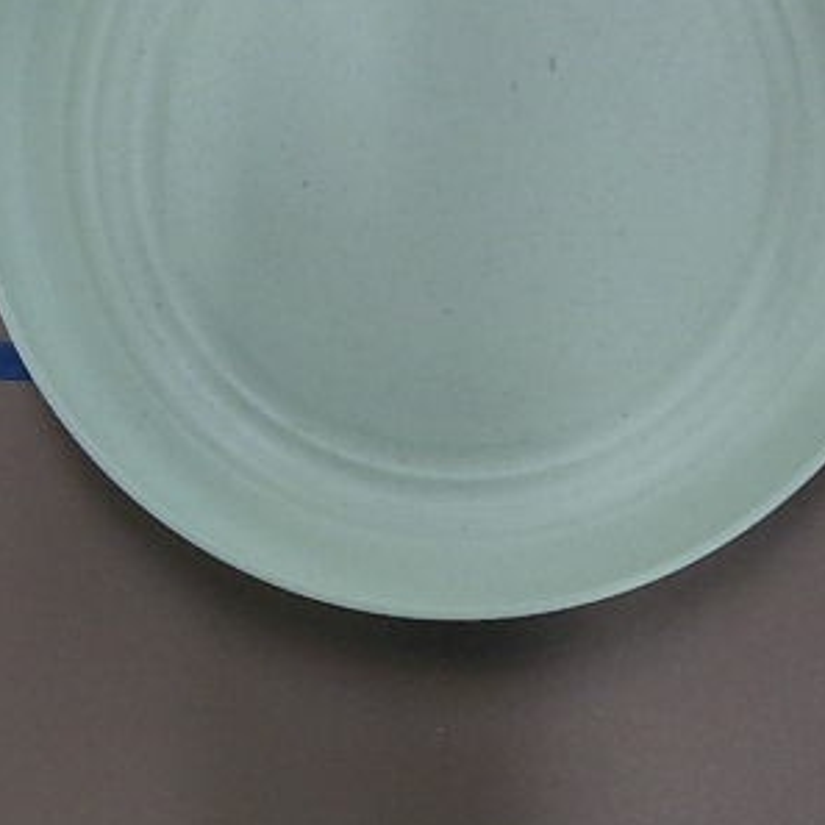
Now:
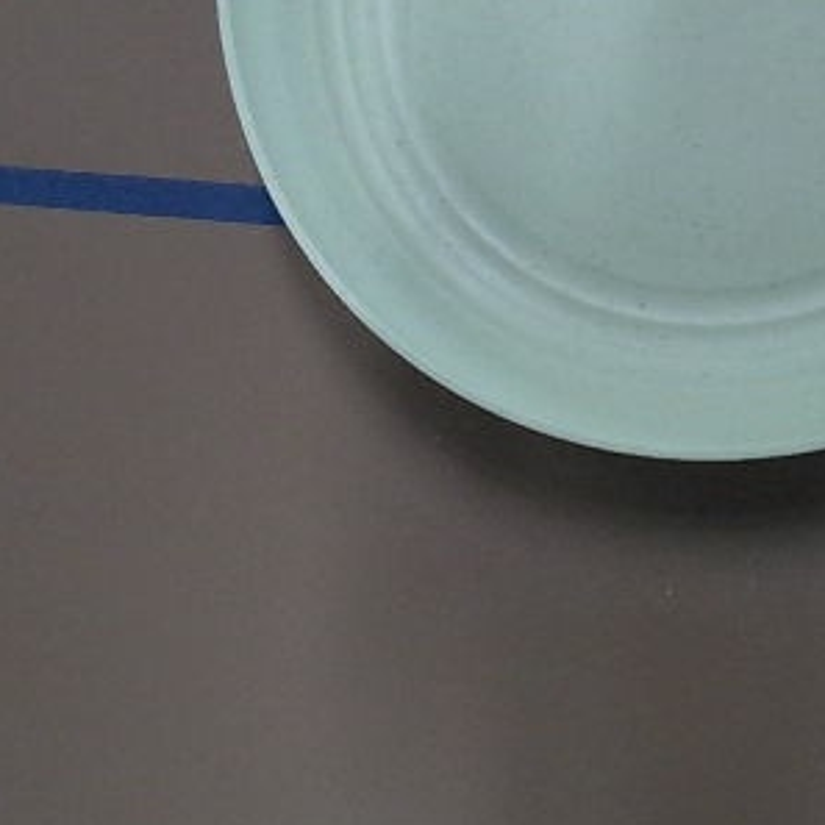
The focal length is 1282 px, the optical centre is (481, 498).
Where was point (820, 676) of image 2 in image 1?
[583, 807]
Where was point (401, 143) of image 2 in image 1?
[159, 306]
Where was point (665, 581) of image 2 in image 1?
[434, 724]
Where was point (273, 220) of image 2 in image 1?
[24, 376]
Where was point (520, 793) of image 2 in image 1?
out of view
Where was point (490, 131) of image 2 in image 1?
[247, 294]
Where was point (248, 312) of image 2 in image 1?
[6, 469]
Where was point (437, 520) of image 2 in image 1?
[208, 673]
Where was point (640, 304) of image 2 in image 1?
[399, 461]
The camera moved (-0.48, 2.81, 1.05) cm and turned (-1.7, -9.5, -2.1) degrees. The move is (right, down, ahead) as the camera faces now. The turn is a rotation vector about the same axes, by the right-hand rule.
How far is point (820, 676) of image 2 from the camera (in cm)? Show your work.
In image 1: (583, 807)
Lens distortion: small
With the camera's turn undone = (583, 807) rotated by (1.7, 9.5, 2.1) degrees = (789, 782)
Shift in y = 782 - 676 = 106 px
Pixels from centre = 782 - 498 = 284 px
Depth = (focal length * move down - pixels from centre * move ahead) / shift = (1282 * 2.81 - 284 * 1.05) / 106 = (3602.42 - 298.2) / 106 = 3304.22 / 106 = 31.2 cm
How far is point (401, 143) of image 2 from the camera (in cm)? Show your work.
In image 1: (159, 306)
Lens distortion: small
With the camera's turn undone = (159, 306) rotated by (1.7, 9.5, 2.1) degrees = (385, 265)
Shift in y = 265 - 143 = 122 px
Pixels from centre = 265 - 498 = -233 px
Depth = (focal length * move down - pixels from centre * move ahead) / shift = (1282 * 2.81 - (-233) * 1.05) / 122 = (3602.42 - (-244.65)) / 122 = 3847.07 / 122 = 31.5 cm
